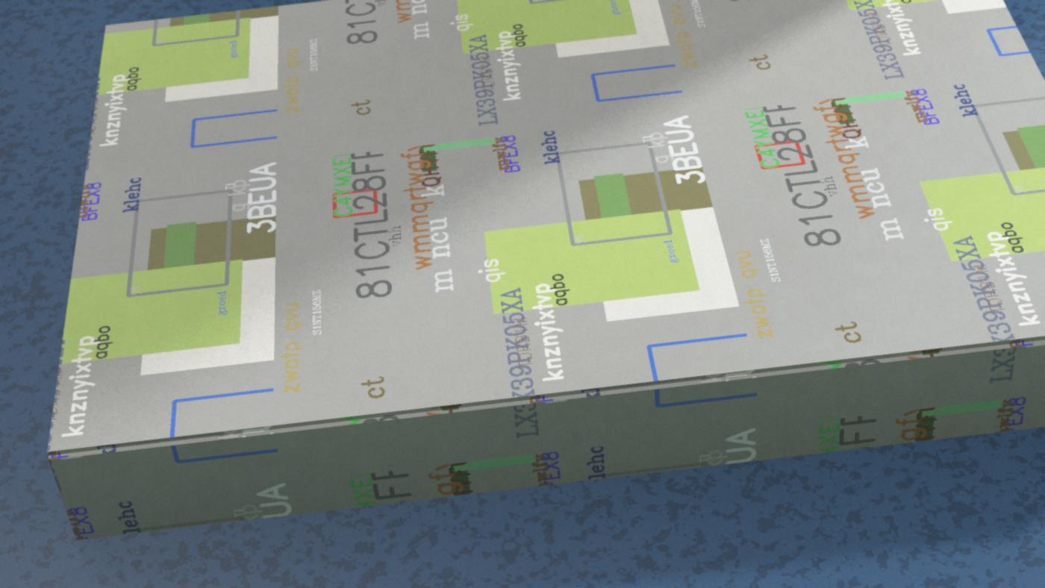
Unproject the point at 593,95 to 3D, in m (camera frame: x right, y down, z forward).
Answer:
(0.015, -0.042, 0.396)

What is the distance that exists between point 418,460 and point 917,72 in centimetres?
13.9

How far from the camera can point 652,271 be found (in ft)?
1.157

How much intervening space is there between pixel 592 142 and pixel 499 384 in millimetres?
72

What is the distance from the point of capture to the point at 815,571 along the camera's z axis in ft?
1.067

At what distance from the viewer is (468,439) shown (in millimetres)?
335

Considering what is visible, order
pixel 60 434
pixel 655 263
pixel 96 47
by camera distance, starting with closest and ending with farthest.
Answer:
pixel 60 434 < pixel 655 263 < pixel 96 47

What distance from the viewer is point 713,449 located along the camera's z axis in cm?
34.3

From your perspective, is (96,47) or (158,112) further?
(96,47)

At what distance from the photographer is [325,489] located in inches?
13.40

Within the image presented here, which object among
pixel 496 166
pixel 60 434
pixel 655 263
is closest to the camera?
pixel 60 434

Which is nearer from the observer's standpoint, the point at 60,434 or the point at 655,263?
the point at 60,434

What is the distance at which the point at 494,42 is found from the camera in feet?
1.356

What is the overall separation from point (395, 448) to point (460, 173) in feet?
0.227

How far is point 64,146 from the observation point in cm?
43.5

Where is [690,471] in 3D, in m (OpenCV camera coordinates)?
(0.031, 0.033, 0.345)

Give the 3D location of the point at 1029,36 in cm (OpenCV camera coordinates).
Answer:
(11.9, -6.0, 43.9)

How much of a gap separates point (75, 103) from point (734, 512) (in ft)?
0.658

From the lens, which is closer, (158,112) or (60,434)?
(60,434)

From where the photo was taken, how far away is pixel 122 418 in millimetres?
334

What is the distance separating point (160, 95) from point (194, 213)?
0.043 metres

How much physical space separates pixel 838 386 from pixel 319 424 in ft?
0.303

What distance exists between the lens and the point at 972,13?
408 millimetres
